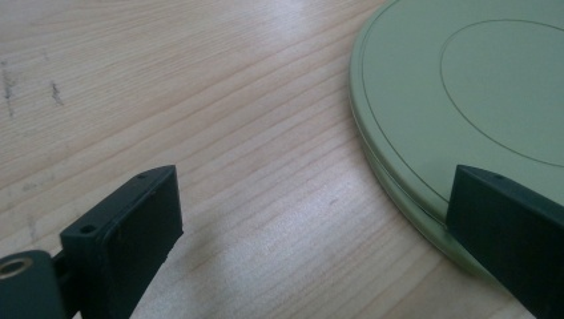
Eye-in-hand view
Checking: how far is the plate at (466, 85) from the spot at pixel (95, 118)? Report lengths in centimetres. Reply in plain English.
Measured point to point, the plate at (466, 85) and the spot at pixel (95, 118) are 16.6 cm apart.
